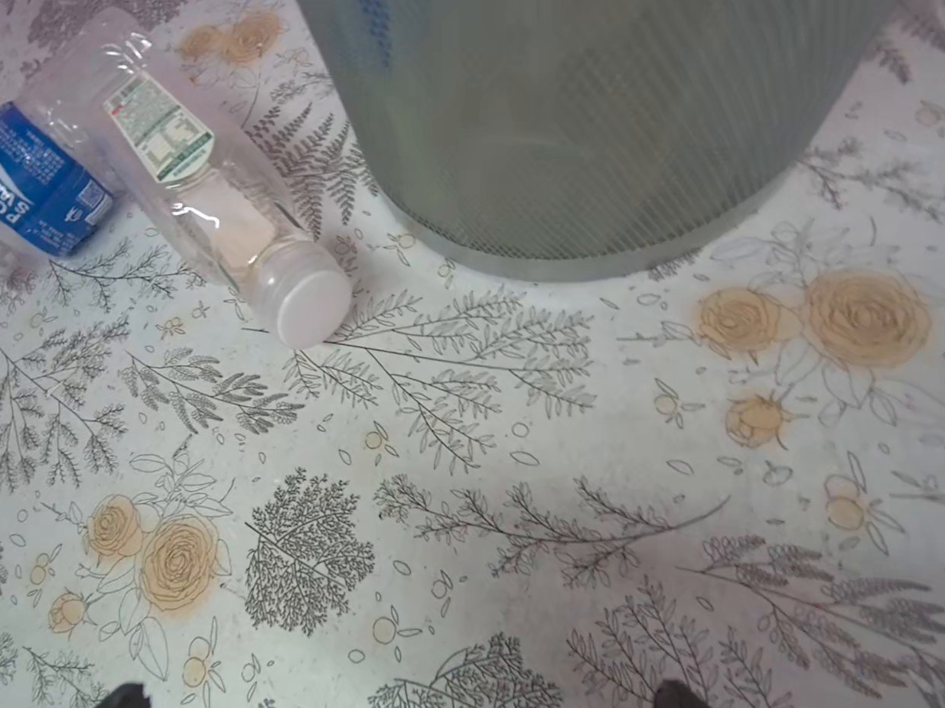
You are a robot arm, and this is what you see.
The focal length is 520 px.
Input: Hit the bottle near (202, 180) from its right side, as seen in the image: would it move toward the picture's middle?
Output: No
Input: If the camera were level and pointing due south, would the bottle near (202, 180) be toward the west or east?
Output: East
